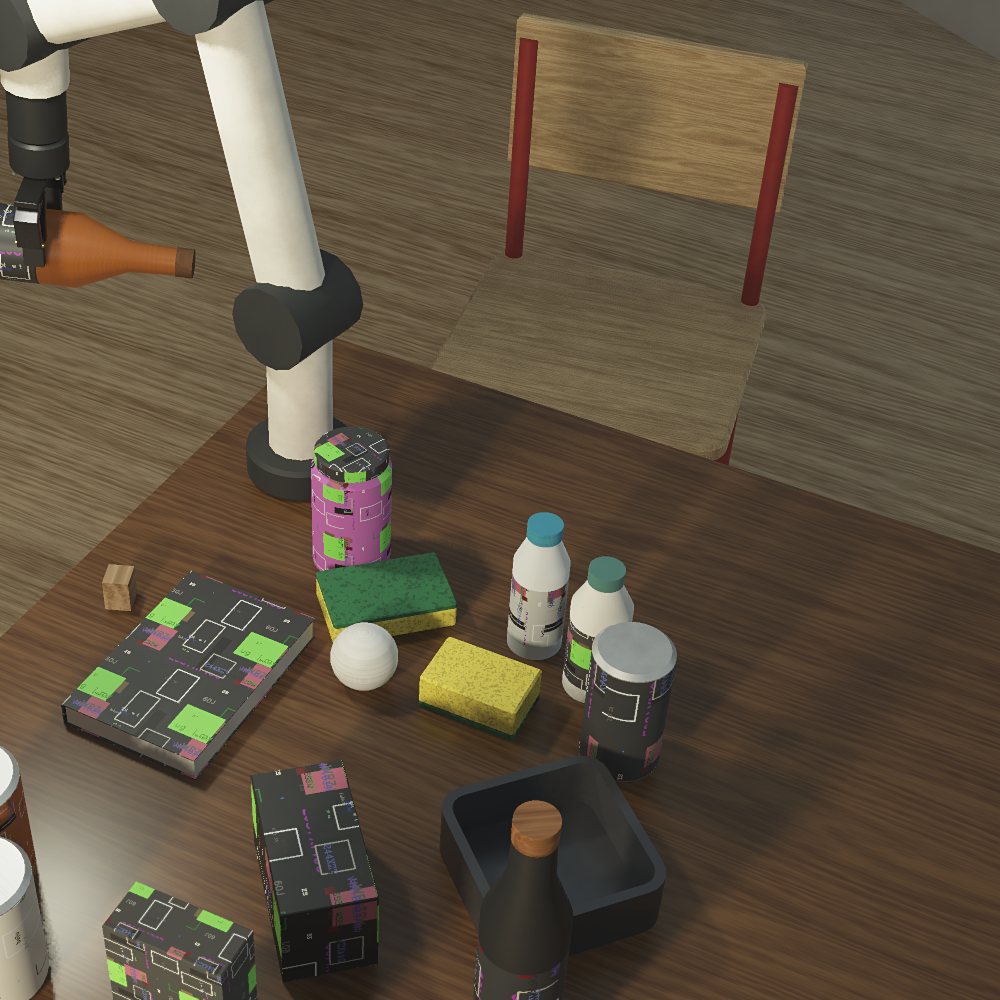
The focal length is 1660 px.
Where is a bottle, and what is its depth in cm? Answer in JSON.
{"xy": [539, 590], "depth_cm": 138.5}
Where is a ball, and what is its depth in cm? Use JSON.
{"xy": [364, 656], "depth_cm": 135.9}
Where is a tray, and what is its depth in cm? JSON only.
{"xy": [590, 847], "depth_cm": 127.7}
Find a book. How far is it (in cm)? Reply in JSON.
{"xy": [189, 674], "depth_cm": 136.7}
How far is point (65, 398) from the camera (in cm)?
303.1
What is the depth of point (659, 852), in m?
1.281
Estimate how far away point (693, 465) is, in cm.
166.3
